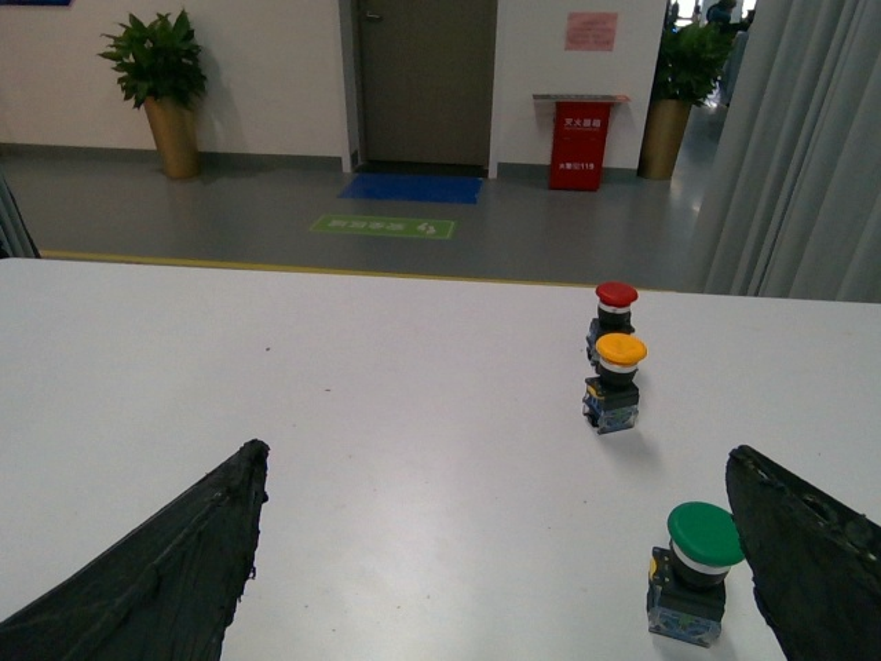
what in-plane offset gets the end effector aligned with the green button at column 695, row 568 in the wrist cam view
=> 105 millimetres to the right / 141 millimetres down
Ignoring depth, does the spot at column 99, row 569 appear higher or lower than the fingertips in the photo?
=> lower
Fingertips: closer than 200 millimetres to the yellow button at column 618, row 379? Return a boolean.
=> false
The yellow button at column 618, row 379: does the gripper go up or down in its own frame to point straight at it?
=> down
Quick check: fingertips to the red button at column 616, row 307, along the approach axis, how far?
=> roughly 357 millimetres
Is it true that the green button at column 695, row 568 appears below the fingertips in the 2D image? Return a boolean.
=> true
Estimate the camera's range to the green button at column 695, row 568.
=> roughly 242 millimetres
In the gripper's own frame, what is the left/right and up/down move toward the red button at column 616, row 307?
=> 145 millimetres to the right / 151 millimetres down
